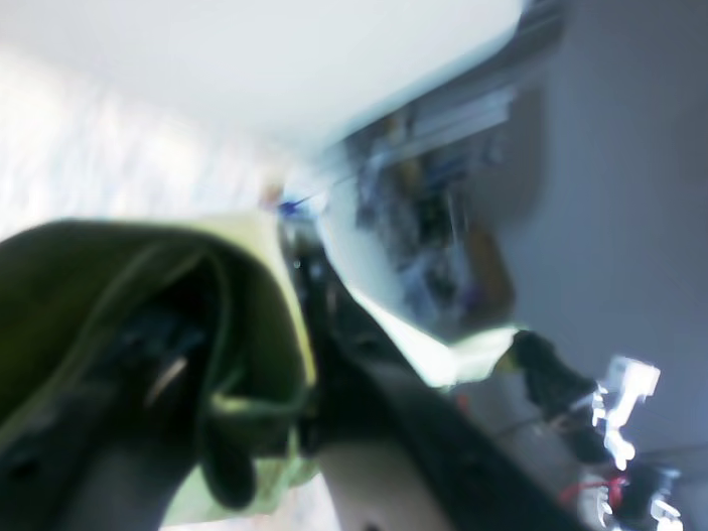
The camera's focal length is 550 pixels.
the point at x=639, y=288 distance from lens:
216 cm
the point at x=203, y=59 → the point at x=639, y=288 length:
194 cm
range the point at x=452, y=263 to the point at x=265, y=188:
102 cm
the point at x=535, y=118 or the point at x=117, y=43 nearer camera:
the point at x=117, y=43
